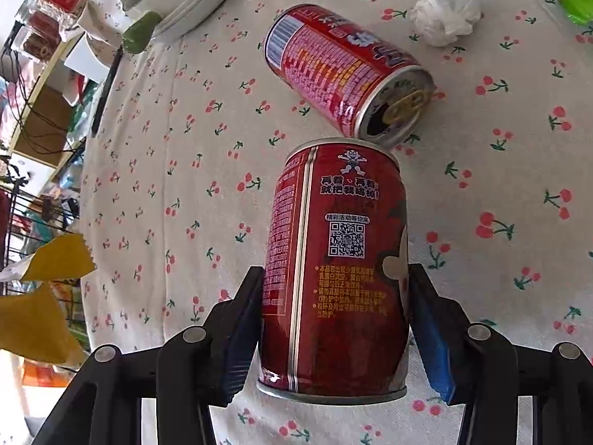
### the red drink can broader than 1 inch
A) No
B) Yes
B

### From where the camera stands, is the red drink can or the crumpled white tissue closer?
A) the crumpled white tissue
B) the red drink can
B

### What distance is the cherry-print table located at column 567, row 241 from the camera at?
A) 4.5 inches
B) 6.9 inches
A

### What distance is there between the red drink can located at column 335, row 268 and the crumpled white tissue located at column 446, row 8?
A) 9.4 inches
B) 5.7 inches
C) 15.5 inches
B

